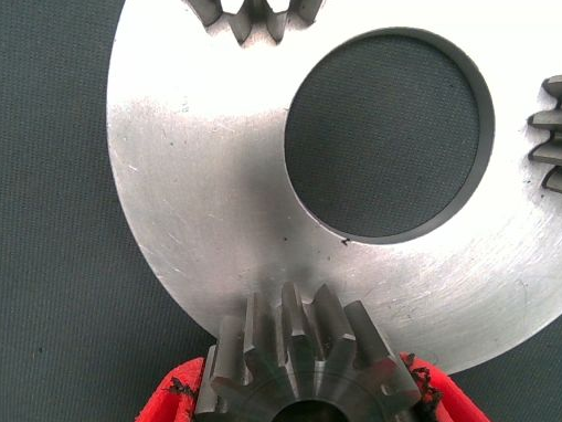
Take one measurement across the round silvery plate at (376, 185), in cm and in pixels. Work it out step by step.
Actual size ≈ 10.6 cm
Edges: (116, 185), (540, 185)
Size in pixels = 540 − 116 = 424 px
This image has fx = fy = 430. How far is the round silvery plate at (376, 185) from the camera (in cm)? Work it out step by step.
Distance from the camera = focal length × actual size ÷ size in pixels = 430 × 10.6 ÷ 424 = 10.8 cm
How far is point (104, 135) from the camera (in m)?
0.109
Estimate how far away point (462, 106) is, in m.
0.106
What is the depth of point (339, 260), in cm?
11.2
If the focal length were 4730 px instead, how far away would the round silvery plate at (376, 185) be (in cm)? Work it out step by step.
Distance from the camera = focal length × actual size ÷ size in pixels = 4730 × 10.6 ÷ 424 = 118.2 cm
